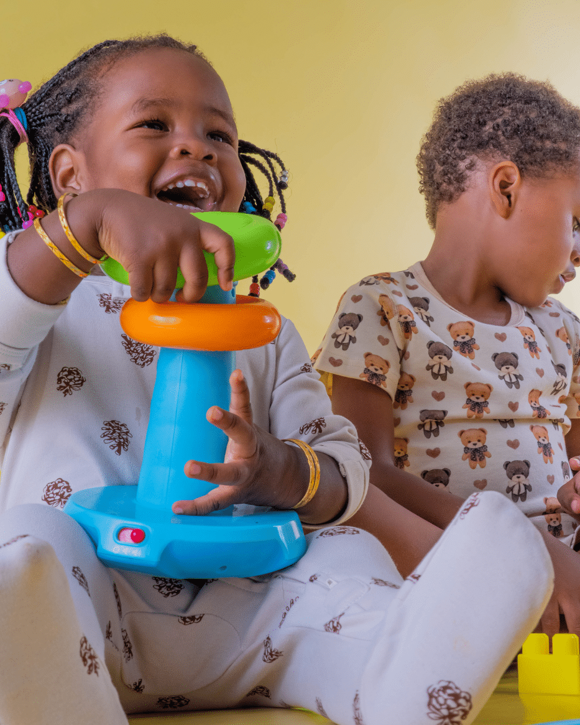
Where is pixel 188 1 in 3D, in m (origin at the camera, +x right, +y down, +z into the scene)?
(-0.18, -0.62, 1.47)

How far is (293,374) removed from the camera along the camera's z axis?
71 centimetres

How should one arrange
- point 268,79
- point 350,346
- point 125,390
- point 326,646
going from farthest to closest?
point 268,79 > point 350,346 > point 125,390 > point 326,646

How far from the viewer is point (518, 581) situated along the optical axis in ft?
1.28

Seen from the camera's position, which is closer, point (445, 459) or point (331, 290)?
point (445, 459)

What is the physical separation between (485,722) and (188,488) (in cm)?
23

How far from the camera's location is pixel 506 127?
1.03m

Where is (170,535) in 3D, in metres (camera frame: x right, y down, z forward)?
(-0.07, 0.10, 0.50)

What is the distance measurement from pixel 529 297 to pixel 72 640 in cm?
76

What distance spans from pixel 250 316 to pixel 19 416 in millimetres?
207

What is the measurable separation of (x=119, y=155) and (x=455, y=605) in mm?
466

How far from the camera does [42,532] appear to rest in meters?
0.47

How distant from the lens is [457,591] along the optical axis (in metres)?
0.40

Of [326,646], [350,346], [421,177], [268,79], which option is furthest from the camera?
[268,79]

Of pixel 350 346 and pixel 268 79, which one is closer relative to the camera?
pixel 350 346

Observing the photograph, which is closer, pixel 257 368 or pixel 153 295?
pixel 153 295

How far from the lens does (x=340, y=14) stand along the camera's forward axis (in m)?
1.64

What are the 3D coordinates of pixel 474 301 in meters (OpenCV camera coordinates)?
(0.22, -0.07, 1.00)

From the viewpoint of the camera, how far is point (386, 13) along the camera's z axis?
5.61 ft

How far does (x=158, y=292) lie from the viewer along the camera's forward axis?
0.50 meters

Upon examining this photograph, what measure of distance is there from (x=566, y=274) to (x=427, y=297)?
7.2 inches

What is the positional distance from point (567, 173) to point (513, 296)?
0.51ft

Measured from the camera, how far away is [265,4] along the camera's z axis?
1547mm
